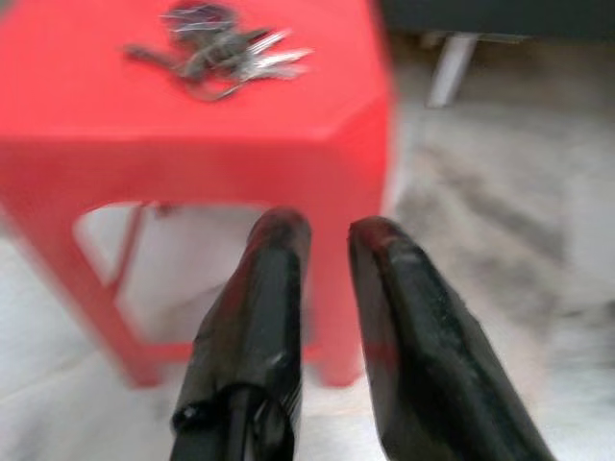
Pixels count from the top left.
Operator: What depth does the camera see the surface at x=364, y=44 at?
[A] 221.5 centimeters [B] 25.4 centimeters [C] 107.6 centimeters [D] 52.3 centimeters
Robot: B
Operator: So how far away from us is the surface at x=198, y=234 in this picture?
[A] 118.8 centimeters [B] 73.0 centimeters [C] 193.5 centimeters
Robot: B
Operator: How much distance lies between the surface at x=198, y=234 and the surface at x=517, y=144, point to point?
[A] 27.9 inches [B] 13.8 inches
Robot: A
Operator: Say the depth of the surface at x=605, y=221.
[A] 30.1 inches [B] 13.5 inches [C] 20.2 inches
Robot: A
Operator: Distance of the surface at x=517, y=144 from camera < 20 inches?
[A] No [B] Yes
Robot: A
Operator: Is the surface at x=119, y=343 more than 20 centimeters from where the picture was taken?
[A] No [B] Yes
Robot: B
